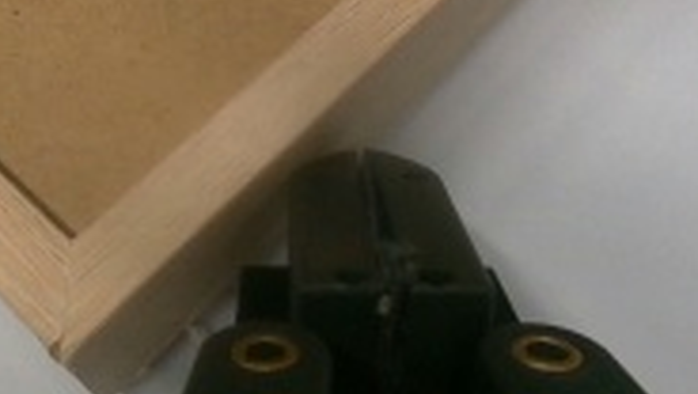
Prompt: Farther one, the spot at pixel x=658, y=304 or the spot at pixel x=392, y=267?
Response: the spot at pixel x=658, y=304

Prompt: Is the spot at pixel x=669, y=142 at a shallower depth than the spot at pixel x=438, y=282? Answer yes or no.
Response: no

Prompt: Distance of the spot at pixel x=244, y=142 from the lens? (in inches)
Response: ~3.2 in

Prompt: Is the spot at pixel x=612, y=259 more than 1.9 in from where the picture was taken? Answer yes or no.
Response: yes

